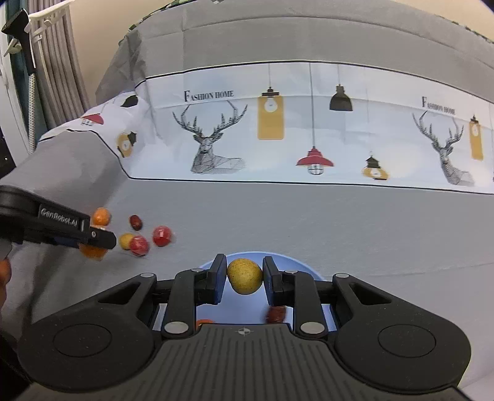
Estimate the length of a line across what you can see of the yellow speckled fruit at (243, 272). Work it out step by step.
True size ≈ 2.3 cm
Edges: (237, 258), (253, 293)
Apparent size = √((253 − 237)² + (293 − 258)²) = 38 px
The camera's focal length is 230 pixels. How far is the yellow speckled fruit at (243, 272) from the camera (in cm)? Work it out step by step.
Distance from the camera = focal length × true size / apparent size = 230 × 2.3 / 38 = 13.9 cm
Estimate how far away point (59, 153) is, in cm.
33.4
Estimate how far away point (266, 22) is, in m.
0.42
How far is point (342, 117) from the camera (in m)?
0.47
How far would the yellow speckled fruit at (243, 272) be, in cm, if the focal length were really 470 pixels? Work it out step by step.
Distance from the camera = focal length × true size / apparent size = 470 × 2.3 / 38 = 28.4 cm
